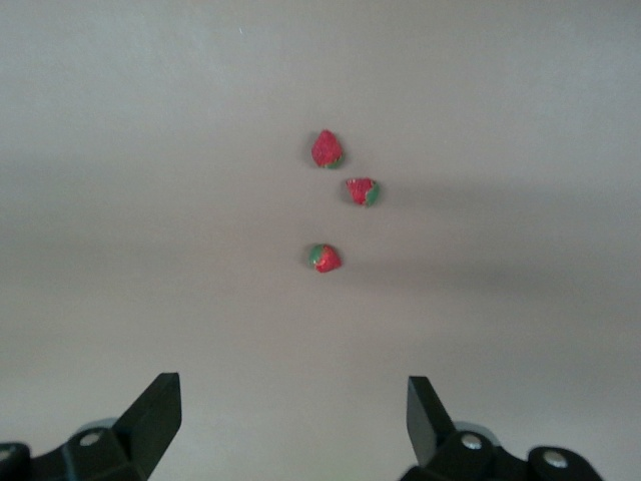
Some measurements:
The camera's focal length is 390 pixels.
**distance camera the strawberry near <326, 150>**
40.4 cm

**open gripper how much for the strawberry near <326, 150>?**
3.2 cm

